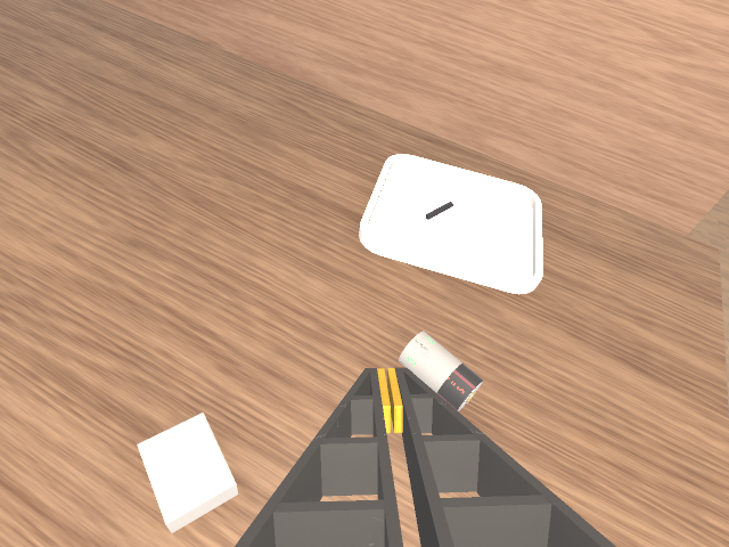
Query: Compute the depth of the battery at (440, 370) in camera coordinates. In millimeters, please. Roughly is fine.
Result: 353 millimeters.
Query: At what distance from the camera does the block at (187, 472) appear, in millimeters? Roughly is fine.
Result: 286 millimeters.
Query: If you measured straight from the block at (187, 472) to the tray at (460, 235) with a ruler, what would you get, in millimeters? Roughly is fine.
Result: 351 millimeters.
Query: Who is nearer to the camera, the spot at (685, 490) or the tray at (460, 235)?
Result: The spot at (685, 490).
Query: How far is the spot at (664, 96) from the battery at (440, 370), in millimeters? Roughly is fine.
Result: 534 millimeters.
